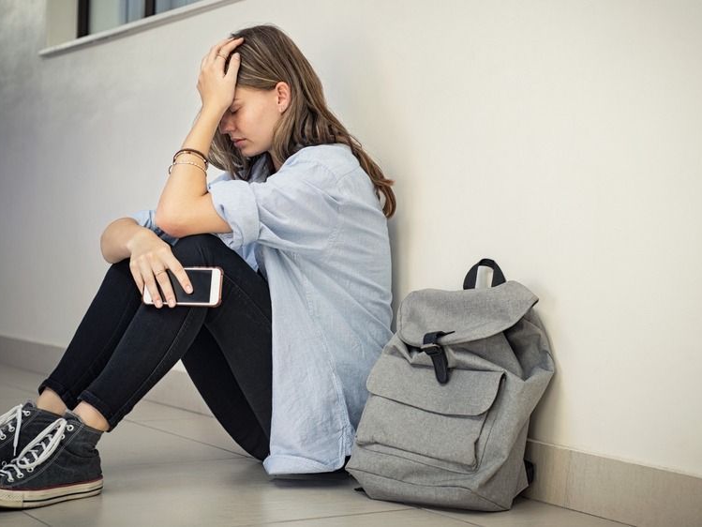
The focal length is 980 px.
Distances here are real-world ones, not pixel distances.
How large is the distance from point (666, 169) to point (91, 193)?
231 centimetres

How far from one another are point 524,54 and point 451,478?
0.78 m

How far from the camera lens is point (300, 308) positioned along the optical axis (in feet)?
5.85

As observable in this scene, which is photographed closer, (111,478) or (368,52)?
(111,478)

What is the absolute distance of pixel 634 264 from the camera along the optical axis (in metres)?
1.58

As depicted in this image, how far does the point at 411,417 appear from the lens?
164cm

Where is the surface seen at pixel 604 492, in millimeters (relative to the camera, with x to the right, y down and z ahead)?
(417, 378, 1618)

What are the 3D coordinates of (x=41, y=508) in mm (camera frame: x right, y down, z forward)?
(-489, 387, 1541)

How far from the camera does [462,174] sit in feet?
6.33

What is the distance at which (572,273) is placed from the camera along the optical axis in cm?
170

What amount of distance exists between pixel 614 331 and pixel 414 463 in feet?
1.30

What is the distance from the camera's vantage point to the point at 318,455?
1.78 metres

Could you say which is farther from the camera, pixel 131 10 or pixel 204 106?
pixel 131 10

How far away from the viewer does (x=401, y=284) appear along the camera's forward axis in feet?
6.80

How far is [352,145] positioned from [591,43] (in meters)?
0.51

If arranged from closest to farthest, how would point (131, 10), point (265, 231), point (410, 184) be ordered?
point (265, 231), point (410, 184), point (131, 10)

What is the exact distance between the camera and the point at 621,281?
1609 mm

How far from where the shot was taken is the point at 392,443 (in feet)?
5.37

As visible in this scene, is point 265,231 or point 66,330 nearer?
point 265,231

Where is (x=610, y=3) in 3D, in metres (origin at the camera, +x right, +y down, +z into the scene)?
(0.43, -0.43, 1.64)

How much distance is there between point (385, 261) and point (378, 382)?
33 cm

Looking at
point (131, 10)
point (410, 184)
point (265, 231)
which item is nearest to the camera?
point (265, 231)

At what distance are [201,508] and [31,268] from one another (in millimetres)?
2428
